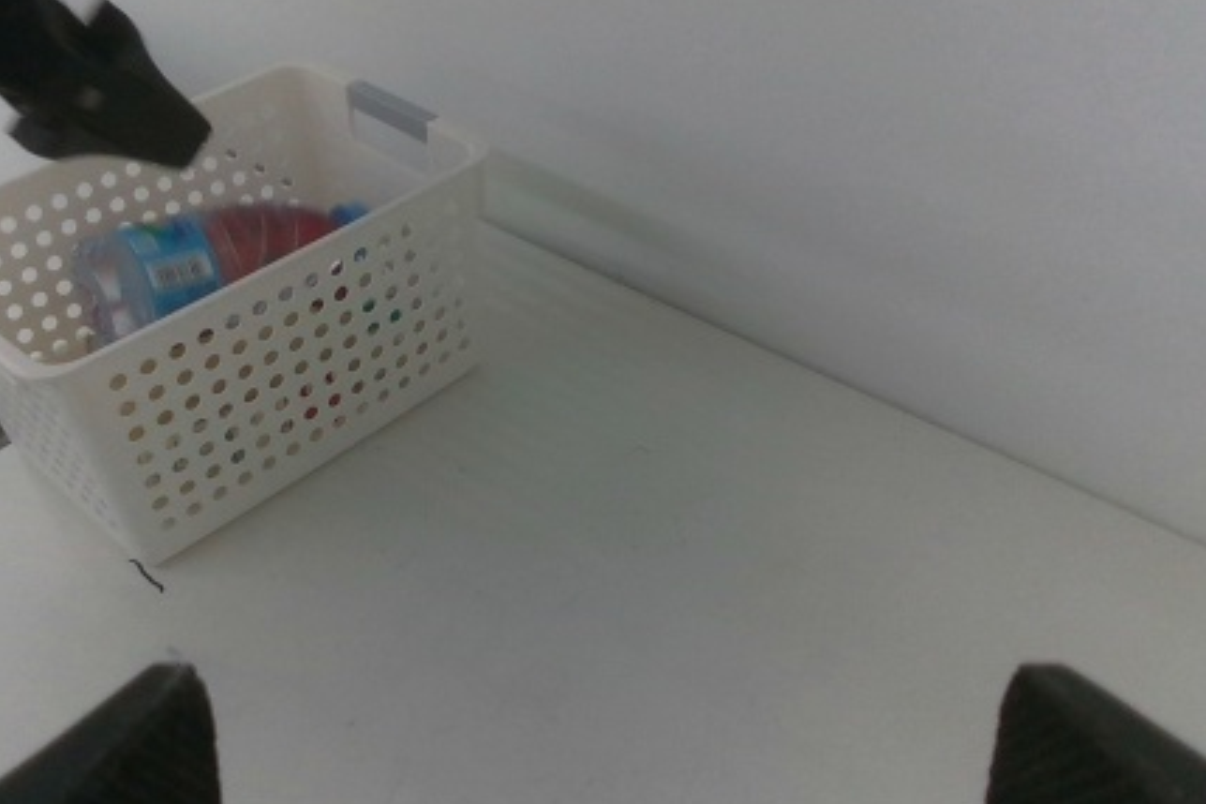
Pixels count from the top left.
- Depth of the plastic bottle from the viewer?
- 66.9 cm
